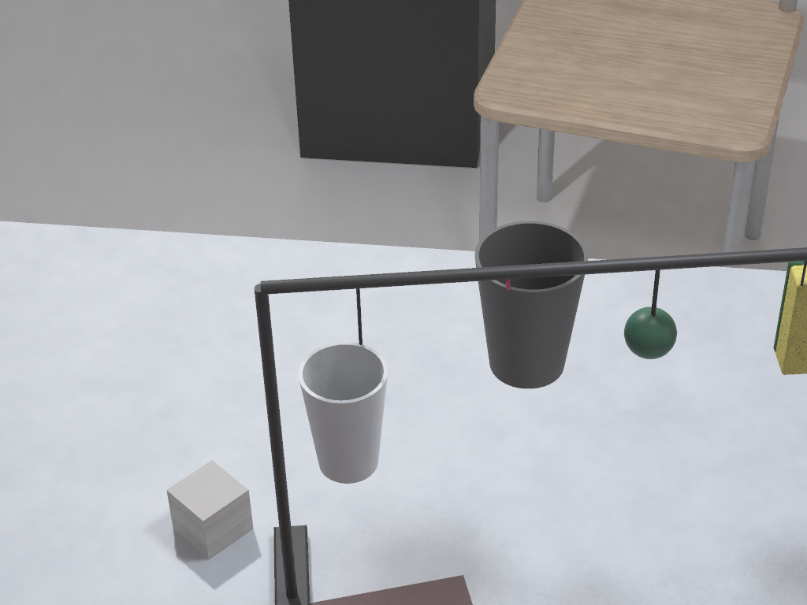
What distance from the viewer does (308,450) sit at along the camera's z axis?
155.0 cm

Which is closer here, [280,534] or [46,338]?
[280,534]

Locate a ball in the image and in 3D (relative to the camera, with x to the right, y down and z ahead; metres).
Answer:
[650,333], at (0.184, 0.023, 1.212)

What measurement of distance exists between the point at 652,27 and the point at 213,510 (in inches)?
54.69

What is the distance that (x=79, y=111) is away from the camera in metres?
3.215

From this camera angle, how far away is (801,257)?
1185 millimetres

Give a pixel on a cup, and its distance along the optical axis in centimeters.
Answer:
(526, 315), 120.6 centimeters

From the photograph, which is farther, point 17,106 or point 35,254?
point 17,106

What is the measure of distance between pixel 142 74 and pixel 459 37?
2.546 feet

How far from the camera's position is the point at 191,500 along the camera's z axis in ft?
4.704

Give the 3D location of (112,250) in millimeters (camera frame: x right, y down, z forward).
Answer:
(-320, -57, 1786)

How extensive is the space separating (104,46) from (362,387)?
2320 mm

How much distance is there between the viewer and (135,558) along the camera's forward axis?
1.452m

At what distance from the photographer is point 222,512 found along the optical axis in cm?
143.0

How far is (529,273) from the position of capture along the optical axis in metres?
1.177

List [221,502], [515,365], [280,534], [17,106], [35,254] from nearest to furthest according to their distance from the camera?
[515,365]
[280,534]
[221,502]
[35,254]
[17,106]

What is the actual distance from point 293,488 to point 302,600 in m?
0.145

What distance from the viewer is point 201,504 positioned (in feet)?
4.692

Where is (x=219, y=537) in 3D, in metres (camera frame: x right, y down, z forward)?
(-0.164, 0.209, 1.445)
